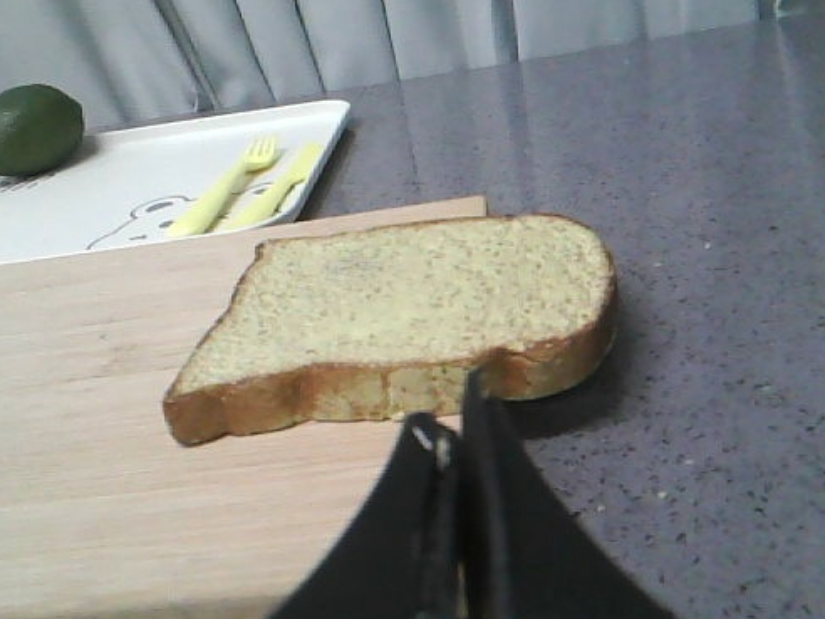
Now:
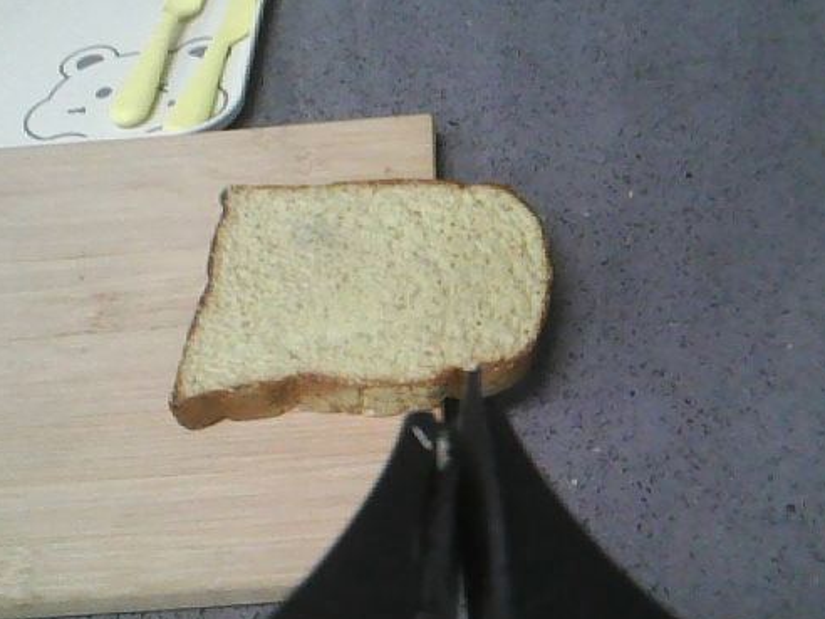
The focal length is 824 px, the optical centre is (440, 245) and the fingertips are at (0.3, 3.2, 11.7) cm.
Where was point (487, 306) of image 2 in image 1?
[537, 299]
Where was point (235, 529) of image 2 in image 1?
[218, 536]
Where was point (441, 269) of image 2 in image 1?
[486, 275]
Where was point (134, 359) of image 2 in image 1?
[140, 393]
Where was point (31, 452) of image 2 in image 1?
[1, 477]
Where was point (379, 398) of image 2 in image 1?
[407, 387]
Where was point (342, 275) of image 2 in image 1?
[374, 288]
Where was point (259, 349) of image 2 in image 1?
[272, 349]
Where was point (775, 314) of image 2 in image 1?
out of view
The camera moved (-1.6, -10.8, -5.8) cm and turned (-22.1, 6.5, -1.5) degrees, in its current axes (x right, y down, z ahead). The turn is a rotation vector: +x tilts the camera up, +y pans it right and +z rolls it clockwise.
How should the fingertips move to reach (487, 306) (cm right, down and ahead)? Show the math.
In image 1: (537, 299)
Lens distortion: small
With the camera's turn undone = (537, 299) rotated by (22.1, -6.5, 1.5) degrees = (447, -26)
Disparity in y = -26 - 306 = -332 px
Pixels from centre = -26 - 245 = -271 px
Depth = (focal length * move down - pixels from centre * move ahead) / disparity = (824 * (-10.8) - (-271) * (-5.8)) / (-332) = (-8899.2 - 1571.8) / (-332) = -10471 / (-332) = 31.5 cm
Right of the camera = (x - centre x) * depth / focal length = (487 - 440) * 31.5 / 824 = 1.8 cm
Down from the camera = (y - centre y) * depth / focal length = (306 - 245) * 31.5 / 824 = 2.3 cm
Offset = (right, down, depth) - fingertips = (1.8, 2.3, 31.5) - (0.3, 3.2, 11.7) = (1.5, -0.9, 19.8) cm
Between the fingers? no
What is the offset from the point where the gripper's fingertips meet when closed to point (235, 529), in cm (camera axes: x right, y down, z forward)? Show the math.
In image 1: (218, 536)
Lens distortion: small
With the camera's turn undone = (218, 536) rotated by (22.1, -6.5, 1.5) degrees = (126, 204)
Disparity in y = 204 - 529 = -325 px
Pixels from centre = 204 - 245 = -41 px
Depth = (focal length * move down - pixels from centre * move ahead) / disparity = (824 * (-10.8) - (-41) * (-5.8)) / (-325) = (-8899.2 - 237.8) / (-325) = -9137 / (-325) = 28.1 cm
Right of the camera = (x - centre x) * depth / focal length = (235 - 440) * 28.1 / 824 = -7.0 cm
Down from the camera = (y - centre y) * depth / focal length = (529 - 245) * 28.1 / 824 = 9.7 cm
Offset = (right, down, depth) - fingertips = (-7.0, 9.7, 28.1) - (0.3, 3.2, 11.7) = (-7.3, 6.5, 16.4) cm
Between the fingers? no
